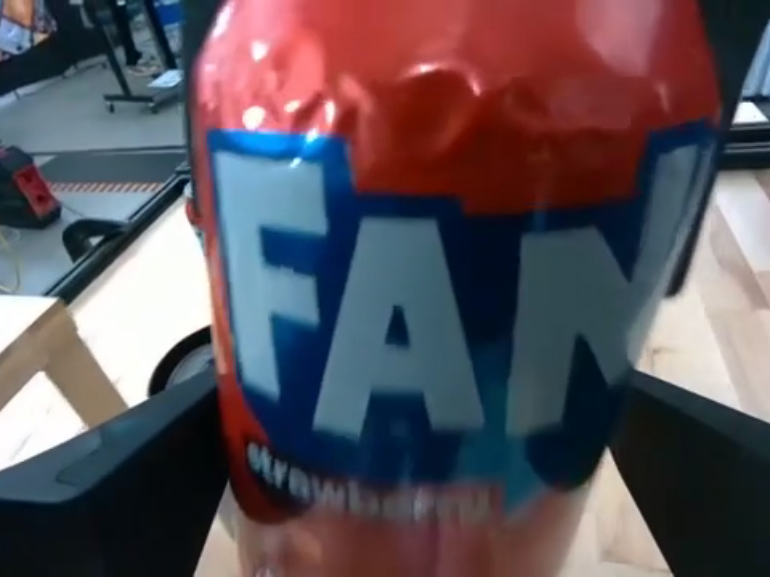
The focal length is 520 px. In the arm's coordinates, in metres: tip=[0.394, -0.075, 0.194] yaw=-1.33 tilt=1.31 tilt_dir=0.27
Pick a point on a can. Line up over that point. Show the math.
Can: pixel (451, 274)
Spot straight below the gripper: below the picture
Error right in the picture ≈ 0.004 m
Error up in the picture ≈ -0.030 m, ignoring height (the point only appears above the landing spot because of the viewpoint)
Picture right, in the arm's axes = (cos(yaw), sin(yaw)) = (cos(-1.33), sin(-1.33)) = (0.238, -0.971)
Picture up, in the arm's axes = (-sin(yaw), cos(yaw)) = (0.971, 0.238)
Move = error right · picture right + error up · picture up = 0.004 · (0.238, -0.971) + (-0.030) · (0.971, 0.238) = (-0.028, -0.011) m
Goal = tip + move = (0.394, -0.075) + (-0.028, -0.011) = (0.366, -0.086) m
Distance to move = √((-0.028)² + (-0.011)²) = 0.030 m
Lined up before the move (within 0.02 m)? 0.030 ≥ 0.02, so no
